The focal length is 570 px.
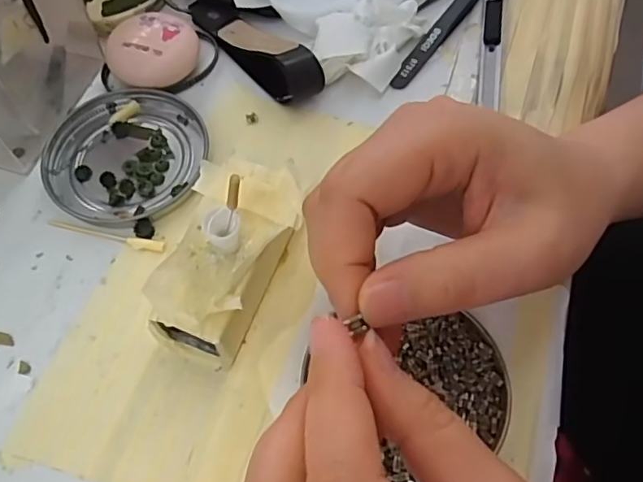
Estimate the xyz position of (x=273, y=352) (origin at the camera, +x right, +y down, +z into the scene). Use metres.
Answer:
(-0.020, 0.047, 0.244)

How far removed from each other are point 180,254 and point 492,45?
0.210 meters

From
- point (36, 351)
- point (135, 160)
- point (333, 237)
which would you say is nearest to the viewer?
point (333, 237)

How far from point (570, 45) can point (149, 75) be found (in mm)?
230

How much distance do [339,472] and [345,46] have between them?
229 millimetres

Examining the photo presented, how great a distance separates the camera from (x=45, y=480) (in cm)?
22.3

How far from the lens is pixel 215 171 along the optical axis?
0.247 meters

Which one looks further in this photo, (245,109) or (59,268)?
(245,109)

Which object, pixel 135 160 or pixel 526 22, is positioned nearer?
pixel 135 160

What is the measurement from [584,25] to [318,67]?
0.160m

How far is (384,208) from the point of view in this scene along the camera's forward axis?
169 millimetres

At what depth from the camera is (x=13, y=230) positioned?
0.272 meters

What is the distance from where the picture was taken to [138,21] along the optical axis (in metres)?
0.306

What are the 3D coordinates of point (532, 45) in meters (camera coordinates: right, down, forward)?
(0.118, -0.109, 0.315)

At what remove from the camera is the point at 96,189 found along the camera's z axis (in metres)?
0.280

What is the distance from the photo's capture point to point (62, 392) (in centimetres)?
23.8

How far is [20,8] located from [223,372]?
0.602 ft

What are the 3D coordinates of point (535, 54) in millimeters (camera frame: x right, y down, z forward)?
(119, -104, 313)

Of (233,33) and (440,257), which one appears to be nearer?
(440,257)

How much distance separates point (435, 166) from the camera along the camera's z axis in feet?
0.560

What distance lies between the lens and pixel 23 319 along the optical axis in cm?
25.2

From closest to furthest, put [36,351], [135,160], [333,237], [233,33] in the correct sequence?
[333,237]
[36,351]
[135,160]
[233,33]

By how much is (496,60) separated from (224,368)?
0.218m
